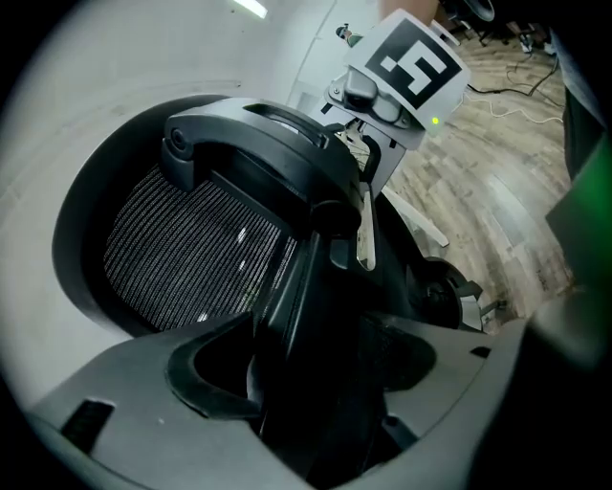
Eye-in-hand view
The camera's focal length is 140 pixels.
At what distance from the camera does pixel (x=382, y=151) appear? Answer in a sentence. It's about 12.9 cm away.
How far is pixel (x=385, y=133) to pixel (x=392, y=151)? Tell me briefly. 2.1 cm or so.
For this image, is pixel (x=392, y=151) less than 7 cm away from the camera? No.
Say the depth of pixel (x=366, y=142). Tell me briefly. About 13.0 cm.
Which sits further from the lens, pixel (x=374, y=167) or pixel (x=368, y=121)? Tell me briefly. Pixel (x=374, y=167), I'd say.
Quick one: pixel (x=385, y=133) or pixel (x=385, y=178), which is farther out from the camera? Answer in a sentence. Pixel (x=385, y=178) is deeper.
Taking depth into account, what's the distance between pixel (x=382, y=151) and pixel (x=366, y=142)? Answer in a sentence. The distance is about 1.9 cm.
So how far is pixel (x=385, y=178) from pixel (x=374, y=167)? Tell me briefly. Around 1.8 cm.
